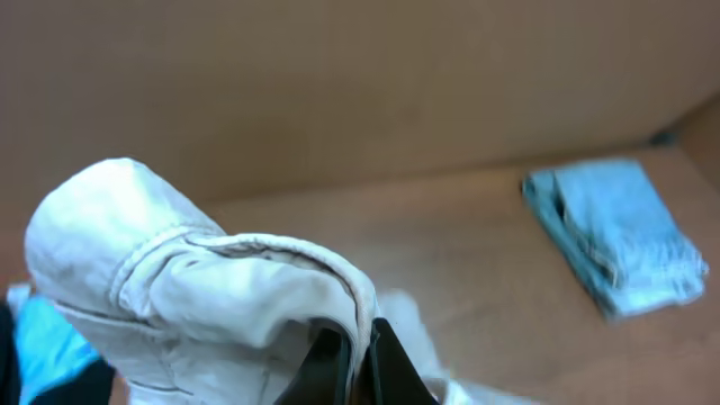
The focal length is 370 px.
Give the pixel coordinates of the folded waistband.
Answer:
[203, 281]

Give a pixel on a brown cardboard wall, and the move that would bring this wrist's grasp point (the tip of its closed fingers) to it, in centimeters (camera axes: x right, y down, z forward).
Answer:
(338,78), offset (-2.7, -18.1, 33.4)

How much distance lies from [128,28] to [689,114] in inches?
39.16

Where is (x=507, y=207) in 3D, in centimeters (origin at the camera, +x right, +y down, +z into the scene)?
(27.4, 0.7, 68.5)

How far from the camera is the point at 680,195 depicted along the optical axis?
754 mm

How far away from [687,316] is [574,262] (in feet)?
0.683

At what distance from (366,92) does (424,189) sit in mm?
270

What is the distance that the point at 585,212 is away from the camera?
61.9 centimetres

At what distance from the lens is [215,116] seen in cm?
44.0

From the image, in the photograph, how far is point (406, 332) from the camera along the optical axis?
0.541 meters

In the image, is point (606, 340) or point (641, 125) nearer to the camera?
point (606, 340)

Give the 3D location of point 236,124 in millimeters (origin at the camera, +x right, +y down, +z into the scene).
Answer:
(-158, -100, 459)

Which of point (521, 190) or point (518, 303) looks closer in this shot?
point (518, 303)

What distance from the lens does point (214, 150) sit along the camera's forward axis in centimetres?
49.5

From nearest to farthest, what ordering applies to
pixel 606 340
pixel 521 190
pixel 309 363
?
pixel 309 363, pixel 606 340, pixel 521 190

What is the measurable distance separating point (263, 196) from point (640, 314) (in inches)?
26.21

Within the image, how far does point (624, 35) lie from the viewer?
0.480 m

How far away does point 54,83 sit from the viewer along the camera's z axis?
1.154 ft

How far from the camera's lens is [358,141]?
1.817ft
